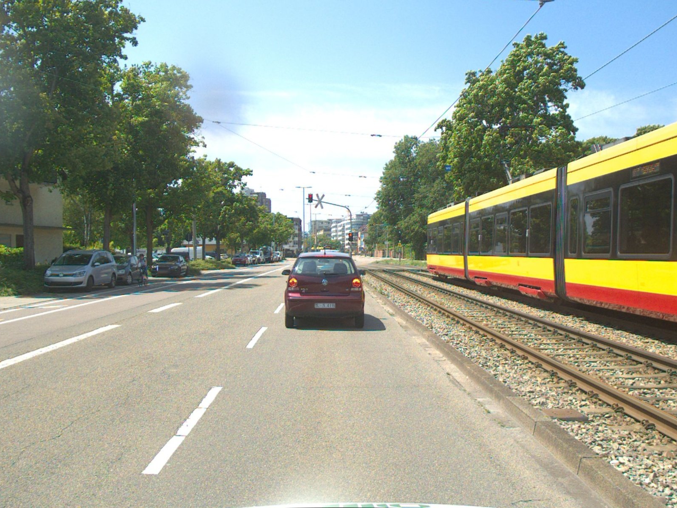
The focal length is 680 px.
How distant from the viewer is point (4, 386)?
7.73 m

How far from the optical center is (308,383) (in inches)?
312

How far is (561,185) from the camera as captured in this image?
16.1 metres

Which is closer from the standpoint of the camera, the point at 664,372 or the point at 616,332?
the point at 664,372

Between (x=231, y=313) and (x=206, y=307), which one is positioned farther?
(x=206, y=307)

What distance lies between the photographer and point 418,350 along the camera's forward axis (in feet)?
35.0

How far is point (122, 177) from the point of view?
40780 millimetres

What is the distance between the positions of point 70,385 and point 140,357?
6.63ft

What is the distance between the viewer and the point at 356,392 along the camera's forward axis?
24.5 feet

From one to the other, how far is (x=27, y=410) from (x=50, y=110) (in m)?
24.6

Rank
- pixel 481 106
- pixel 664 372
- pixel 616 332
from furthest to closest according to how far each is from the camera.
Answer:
pixel 481 106
pixel 616 332
pixel 664 372

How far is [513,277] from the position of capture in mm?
20294

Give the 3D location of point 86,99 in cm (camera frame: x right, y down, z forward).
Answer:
(-1171, -683, 3175)

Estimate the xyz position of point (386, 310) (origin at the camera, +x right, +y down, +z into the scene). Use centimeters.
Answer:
(124, 140, 1778)

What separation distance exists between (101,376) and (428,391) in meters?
3.90

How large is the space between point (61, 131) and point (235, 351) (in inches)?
917

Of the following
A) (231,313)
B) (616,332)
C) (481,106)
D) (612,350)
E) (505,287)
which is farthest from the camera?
(481,106)

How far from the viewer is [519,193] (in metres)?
19.7

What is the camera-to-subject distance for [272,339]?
39.4ft

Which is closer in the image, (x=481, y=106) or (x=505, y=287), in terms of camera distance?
(x=505, y=287)

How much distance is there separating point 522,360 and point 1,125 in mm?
25929

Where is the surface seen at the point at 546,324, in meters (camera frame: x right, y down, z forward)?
(4.27, 1.37, 13.99)

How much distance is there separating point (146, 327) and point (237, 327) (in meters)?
1.78
